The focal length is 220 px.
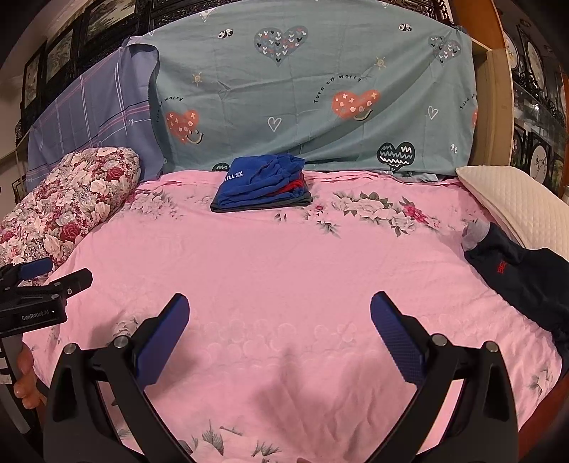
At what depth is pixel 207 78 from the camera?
56.0 centimetres

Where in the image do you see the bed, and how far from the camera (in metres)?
(285, 271), 0.345 metres

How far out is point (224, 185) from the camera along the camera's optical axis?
0.53 metres

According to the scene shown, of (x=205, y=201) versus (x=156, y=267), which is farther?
(x=205, y=201)

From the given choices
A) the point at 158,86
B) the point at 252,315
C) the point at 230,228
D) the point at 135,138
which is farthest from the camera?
the point at 135,138

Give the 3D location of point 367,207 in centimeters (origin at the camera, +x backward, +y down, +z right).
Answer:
(-50.0, -6.2, 20.6)

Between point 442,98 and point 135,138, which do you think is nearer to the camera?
point 442,98

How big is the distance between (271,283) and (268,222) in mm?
174

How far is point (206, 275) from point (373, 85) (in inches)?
27.22

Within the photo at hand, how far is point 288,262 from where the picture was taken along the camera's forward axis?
363mm

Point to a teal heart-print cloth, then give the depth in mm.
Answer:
[320, 89], 565 mm

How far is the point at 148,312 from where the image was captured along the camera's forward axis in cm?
27.0

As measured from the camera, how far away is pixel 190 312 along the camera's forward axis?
27.7cm

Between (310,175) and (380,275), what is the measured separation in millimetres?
404

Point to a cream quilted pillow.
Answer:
(516, 203)

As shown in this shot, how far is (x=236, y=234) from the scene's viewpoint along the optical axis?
438 millimetres

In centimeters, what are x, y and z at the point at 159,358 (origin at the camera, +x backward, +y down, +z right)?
(-7.0, 5.3, -5.1)

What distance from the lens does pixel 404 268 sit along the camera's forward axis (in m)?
0.33

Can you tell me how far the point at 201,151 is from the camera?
724 mm

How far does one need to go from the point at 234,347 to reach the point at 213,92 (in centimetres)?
71.7
